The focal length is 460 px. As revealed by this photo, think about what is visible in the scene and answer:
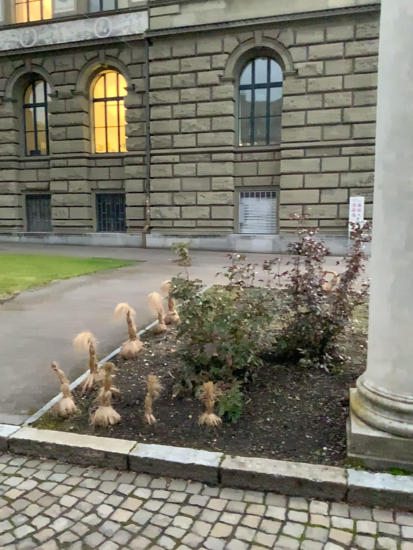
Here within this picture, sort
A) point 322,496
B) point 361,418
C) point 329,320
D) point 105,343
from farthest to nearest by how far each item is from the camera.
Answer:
point 105,343
point 329,320
point 361,418
point 322,496

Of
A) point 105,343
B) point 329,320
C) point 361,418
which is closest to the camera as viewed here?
point 361,418

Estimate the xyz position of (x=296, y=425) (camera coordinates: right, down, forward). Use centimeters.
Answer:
(60, 102, 297)

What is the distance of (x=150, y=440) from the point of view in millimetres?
2879

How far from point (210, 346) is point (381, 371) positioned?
1.22 meters

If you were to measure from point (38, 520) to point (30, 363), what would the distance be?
2.27 metres

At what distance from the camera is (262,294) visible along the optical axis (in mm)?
3434

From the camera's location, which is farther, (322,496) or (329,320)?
(329,320)

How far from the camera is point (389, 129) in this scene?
2.49 meters

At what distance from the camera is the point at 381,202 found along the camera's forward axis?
2584mm

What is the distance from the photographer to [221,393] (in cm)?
331

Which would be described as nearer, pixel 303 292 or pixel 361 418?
pixel 361 418

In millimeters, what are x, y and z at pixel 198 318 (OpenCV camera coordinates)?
(-59, 376, 3484)

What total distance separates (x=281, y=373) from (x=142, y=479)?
1.53 m

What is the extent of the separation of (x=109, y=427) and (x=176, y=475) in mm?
657

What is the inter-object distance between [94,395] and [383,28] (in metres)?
3.05

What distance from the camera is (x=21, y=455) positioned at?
2.88 meters

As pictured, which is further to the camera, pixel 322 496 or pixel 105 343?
pixel 105 343

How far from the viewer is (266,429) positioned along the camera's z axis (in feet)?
9.66

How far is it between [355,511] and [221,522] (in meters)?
0.68

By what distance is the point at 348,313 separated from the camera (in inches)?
155

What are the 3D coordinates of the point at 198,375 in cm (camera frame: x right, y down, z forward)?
(-6, 84, 355)

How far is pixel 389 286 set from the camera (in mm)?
2551
